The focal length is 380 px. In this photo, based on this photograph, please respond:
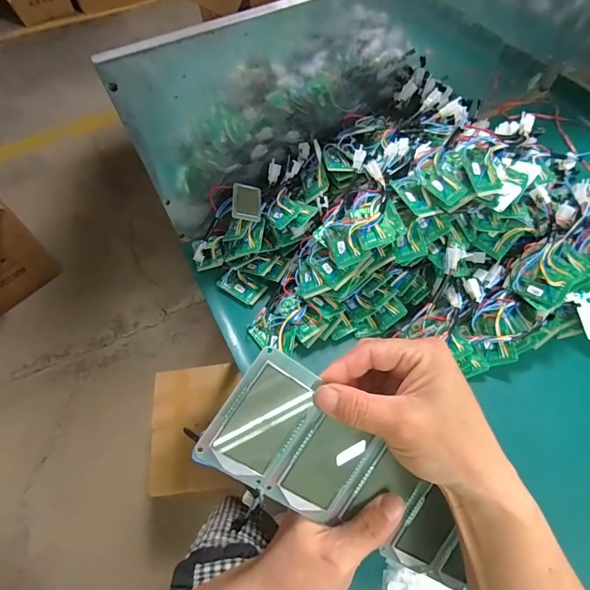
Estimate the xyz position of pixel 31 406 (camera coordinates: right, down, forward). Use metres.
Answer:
(-0.988, 0.420, 1.422)

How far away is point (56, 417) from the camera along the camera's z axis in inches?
54.99

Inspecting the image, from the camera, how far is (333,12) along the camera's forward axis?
93.8 cm

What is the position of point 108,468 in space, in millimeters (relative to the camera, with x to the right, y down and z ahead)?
(-627, 582, 1275)

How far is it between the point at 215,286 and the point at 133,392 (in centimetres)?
96.9

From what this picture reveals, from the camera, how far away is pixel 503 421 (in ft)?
1.883

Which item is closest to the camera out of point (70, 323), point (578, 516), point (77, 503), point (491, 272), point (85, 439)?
point (578, 516)

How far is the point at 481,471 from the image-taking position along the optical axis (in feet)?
0.637

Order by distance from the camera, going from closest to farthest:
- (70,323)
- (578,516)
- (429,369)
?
(429,369) < (578,516) < (70,323)

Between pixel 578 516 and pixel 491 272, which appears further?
pixel 491 272

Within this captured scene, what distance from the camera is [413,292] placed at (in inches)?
24.50

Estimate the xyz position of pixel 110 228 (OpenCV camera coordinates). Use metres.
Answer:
(-0.853, -0.308, 1.748)

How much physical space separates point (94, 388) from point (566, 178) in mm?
1576

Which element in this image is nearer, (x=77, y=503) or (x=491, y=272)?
(x=491, y=272)

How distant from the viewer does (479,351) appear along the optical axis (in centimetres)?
58.3

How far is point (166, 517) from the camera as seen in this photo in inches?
44.09

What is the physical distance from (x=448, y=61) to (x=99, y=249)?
1.539m

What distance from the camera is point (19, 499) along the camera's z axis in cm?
123.7

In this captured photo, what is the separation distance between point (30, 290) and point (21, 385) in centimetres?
43.6

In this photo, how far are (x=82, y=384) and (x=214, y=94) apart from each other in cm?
121.0

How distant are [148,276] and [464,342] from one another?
1429mm

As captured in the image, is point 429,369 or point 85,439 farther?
point 85,439

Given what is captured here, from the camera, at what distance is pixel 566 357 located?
0.584 metres
